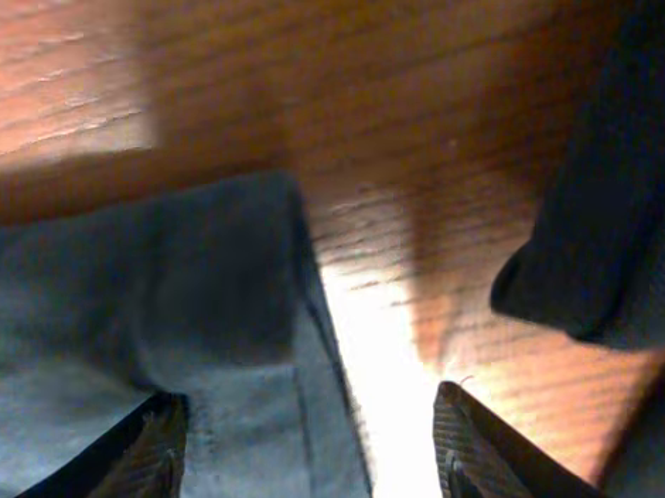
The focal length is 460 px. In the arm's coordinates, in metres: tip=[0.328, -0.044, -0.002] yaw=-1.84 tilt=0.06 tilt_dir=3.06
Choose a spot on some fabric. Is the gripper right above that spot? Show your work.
Fabric: at (31, 324)
Going straight down, the gripper lands at: (304, 393)
Offset right in the picture ≈ -0.055 m
Offset up in the picture ≈ 0.019 m
Picture right, in the arm's axes = (cos(yaw), sin(yaw)) = (cos(-1.84), sin(-1.84)) = (-0.266, -0.964)
Picture up, in the arm's axes = (-sin(yaw), cos(yaw)) = (0.964, -0.266)
Move = offset right × picture right + offset up × picture up = -0.055 × (-0.266, -0.964) + 0.019 × (0.964, -0.266) = (0.033, 0.048) m
New position = tip + move = (0.328, -0.044) + (0.033, 0.048) = (0.361, 0.004) m
Length of the move = √(0.033² + 0.048²) = 0.058 m
Lined up (within 0.02 m)? 0.058 ≥ 0.02, so no
